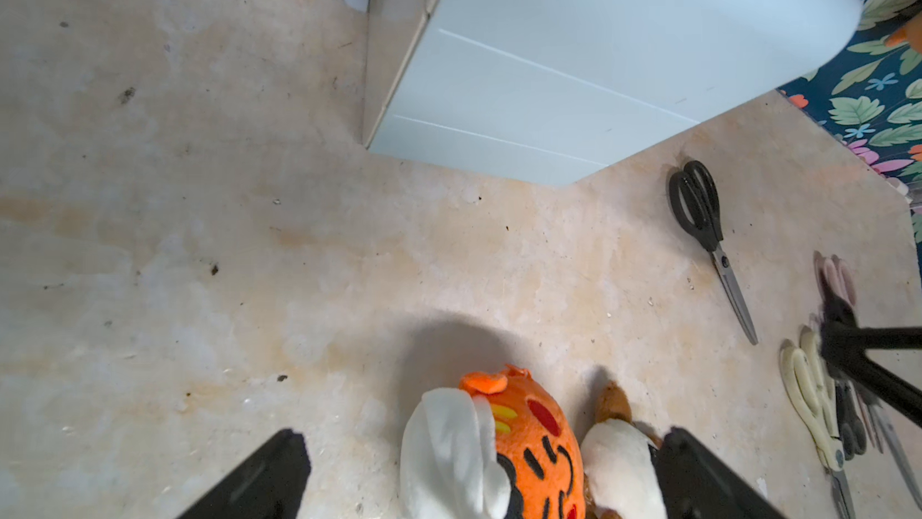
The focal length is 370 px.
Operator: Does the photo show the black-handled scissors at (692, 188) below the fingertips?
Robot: No.
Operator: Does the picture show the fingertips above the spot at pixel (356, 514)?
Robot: Yes.
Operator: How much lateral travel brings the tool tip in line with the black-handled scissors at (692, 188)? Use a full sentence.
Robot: To line the gripper up with the black-handled scissors at (692, 188), it needs to move 18.1 centimeters to the right.
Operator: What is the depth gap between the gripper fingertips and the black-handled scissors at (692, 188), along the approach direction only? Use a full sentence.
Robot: The approach depth from the fingertips to the black-handled scissors at (692, 188) is about 24.9 centimeters.
